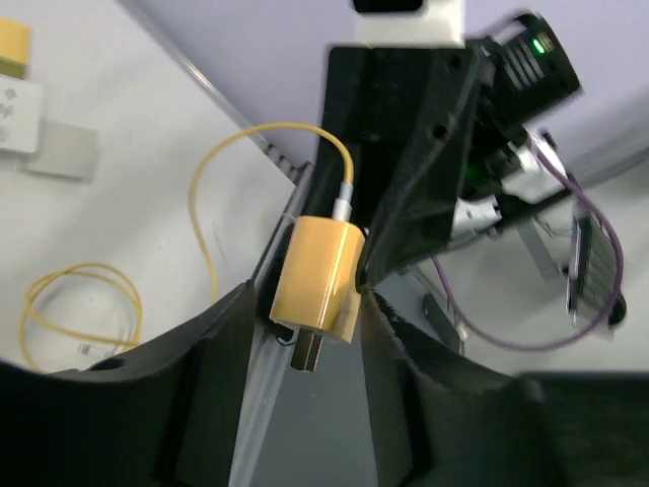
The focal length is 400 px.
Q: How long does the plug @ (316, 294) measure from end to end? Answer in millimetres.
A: around 44 mm
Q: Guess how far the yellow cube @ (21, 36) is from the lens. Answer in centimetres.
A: around 33.4 cm
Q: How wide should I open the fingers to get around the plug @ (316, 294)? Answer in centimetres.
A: around 2.9 cm
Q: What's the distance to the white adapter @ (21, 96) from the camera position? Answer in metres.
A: around 0.334 m
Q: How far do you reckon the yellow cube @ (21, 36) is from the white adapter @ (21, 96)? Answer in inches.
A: around 2.0 in
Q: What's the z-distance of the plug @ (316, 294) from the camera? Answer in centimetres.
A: around 14.6 cm
